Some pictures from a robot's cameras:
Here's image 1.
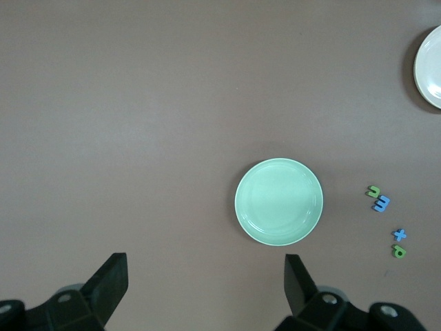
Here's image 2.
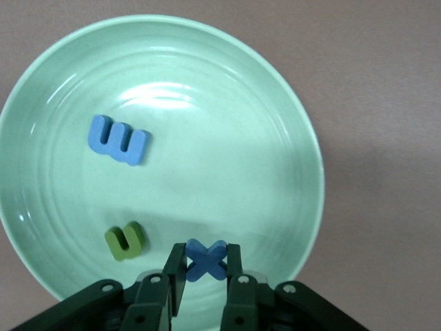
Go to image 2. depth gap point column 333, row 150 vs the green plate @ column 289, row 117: 24 mm.
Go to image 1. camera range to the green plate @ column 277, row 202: 618 mm.
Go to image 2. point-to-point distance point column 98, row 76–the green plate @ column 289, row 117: 119 mm.
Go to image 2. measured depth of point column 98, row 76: 165 mm.
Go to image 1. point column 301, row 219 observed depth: 618 mm.
